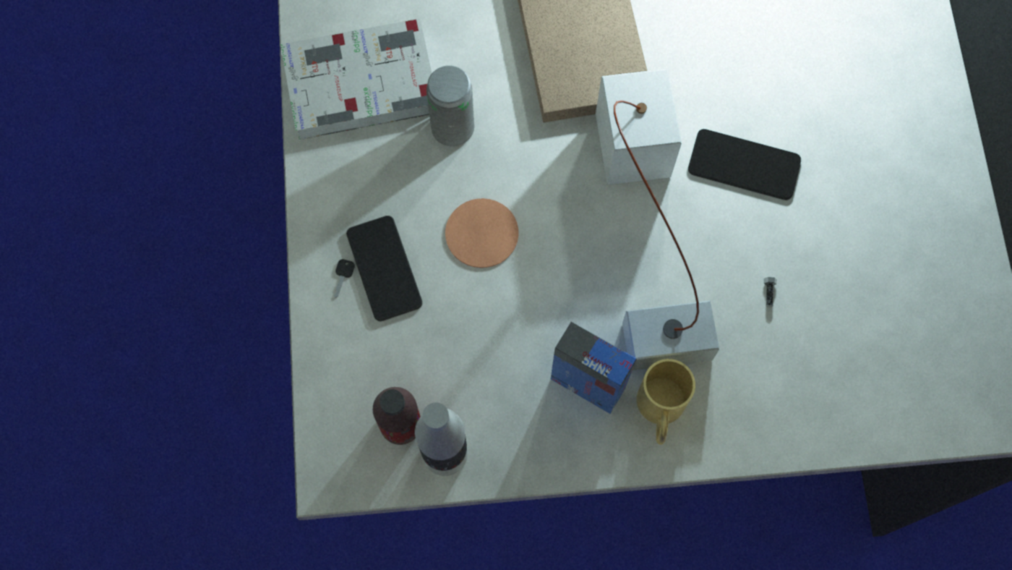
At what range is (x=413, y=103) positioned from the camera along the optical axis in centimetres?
175.6

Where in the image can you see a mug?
(666, 391)

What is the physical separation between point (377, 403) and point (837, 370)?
2.025 feet

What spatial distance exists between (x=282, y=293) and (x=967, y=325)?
1.419 m

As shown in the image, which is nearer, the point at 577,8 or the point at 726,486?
the point at 577,8

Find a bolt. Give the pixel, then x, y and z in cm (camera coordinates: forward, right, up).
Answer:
[770, 290], at (168.8, 35.9, -0.7)

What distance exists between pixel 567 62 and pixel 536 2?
0.352 feet

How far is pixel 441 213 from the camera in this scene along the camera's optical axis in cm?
173.7

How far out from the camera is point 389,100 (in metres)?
1.758

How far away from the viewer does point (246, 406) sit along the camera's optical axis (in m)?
2.515

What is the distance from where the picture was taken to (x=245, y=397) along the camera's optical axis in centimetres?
252.1

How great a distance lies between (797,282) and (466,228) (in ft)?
1.515

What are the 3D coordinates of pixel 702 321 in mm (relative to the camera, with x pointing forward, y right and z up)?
(1624, 257, -48)

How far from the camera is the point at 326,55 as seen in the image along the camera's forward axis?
1.780 meters

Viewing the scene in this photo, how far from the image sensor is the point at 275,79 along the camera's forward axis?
274.8 cm

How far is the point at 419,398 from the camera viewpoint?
1.654 m

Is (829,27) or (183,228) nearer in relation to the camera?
(829,27)

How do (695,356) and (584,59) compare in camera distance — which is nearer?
(695,356)

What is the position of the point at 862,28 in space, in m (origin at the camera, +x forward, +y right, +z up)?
(1.829, 0.525, 0.378)
